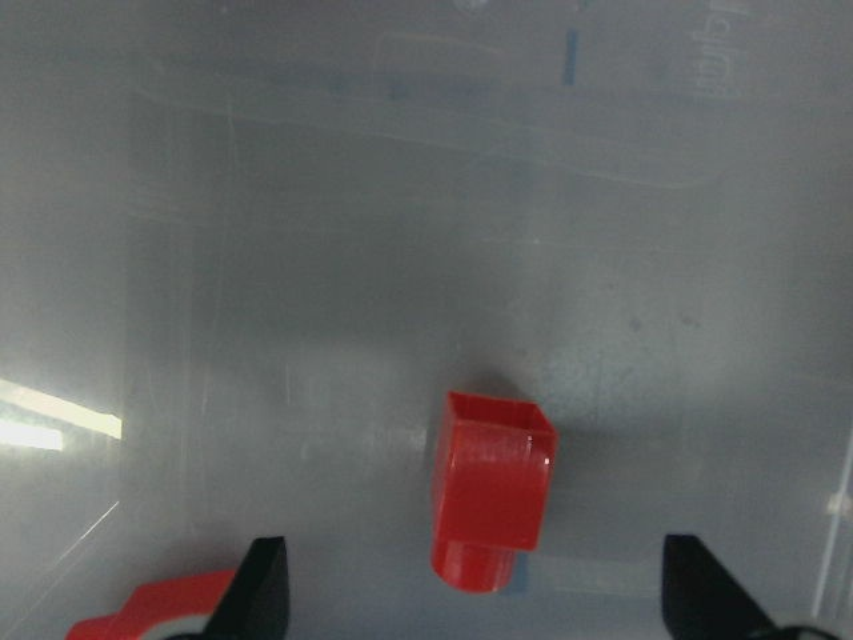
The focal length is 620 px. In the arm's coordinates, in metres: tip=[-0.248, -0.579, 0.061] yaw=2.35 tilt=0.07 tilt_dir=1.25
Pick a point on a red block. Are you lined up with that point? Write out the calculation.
Red block: at (496, 440)
Spot straight below the gripper: (469, 504)
Gap right in the image ~ 0.008 m
Gap up in the image ~ 0.021 m
Image right, in the arm's axes = (cos(yaw), sin(yaw)) = (cos(2.35), sin(2.35)) = (-0.703, 0.711)
Image up, in the arm's axes = (-sin(yaw), cos(yaw)) = (-0.711, -0.703)
Move = gap right * image right + gap up * image up = 0.008 * (-0.703, 0.711) + 0.021 * (-0.711, -0.703) = (-0.021, -0.009) m
Goal = tip + move = (-0.248, -0.579) + (-0.021, -0.009) = (-0.269, -0.588) m
Distance to move = sqrt((-0.021)**2 + (-0.009)**2) = 0.023 m
Lined up (within 0.02 m)? 0.023 >= 0.02, so no
